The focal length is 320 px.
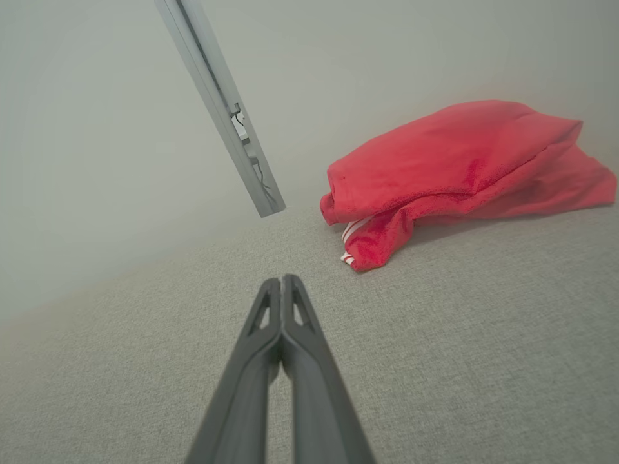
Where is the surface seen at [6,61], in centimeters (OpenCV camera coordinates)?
(-58.7, -33.4, 53.1)

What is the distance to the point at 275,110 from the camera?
2.136 ft

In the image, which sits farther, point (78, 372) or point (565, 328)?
point (78, 372)

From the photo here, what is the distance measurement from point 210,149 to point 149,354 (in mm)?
493

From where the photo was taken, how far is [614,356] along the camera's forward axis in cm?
17.7

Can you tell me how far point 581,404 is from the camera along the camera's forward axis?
0.16 m

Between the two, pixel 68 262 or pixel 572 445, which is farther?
pixel 68 262

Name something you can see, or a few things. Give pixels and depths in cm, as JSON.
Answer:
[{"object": "garment", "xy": [465, 167], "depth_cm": 28.5}]

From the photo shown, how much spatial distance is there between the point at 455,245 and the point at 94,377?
0.36m

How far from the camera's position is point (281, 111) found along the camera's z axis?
652 millimetres

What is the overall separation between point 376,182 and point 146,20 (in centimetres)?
55.5

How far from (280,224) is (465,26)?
0.47m

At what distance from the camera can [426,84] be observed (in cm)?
64.1

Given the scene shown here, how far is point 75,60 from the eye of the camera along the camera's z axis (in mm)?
553

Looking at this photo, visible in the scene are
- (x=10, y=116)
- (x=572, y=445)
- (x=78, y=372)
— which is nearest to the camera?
(x=572, y=445)

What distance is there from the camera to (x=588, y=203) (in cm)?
26.8

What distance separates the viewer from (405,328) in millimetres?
228

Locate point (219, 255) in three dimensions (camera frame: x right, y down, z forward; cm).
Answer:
(-11.8, 3.1, 40.2)
